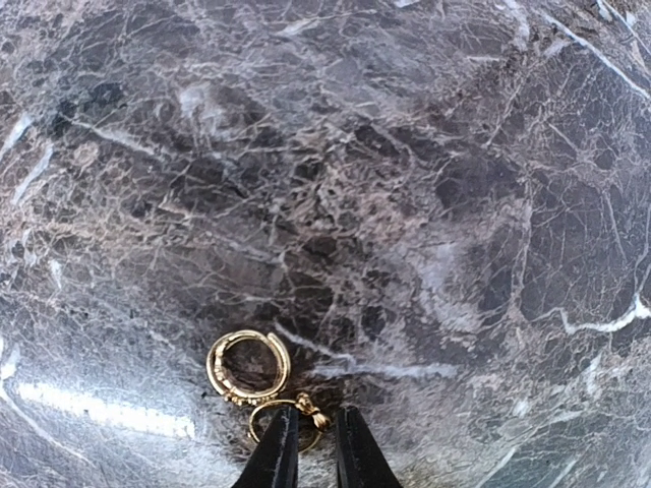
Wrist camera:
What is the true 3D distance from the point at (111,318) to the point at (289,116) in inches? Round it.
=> It's about 3 inches.
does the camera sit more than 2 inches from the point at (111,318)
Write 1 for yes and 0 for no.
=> 1
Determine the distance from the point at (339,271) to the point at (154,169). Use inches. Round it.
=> I'd say 2 inches.
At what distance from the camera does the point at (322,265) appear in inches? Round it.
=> Its depth is about 4 inches.
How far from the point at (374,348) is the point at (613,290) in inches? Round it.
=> Roughly 4 inches in a straight line.
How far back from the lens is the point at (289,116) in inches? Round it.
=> Estimated at 4 inches.
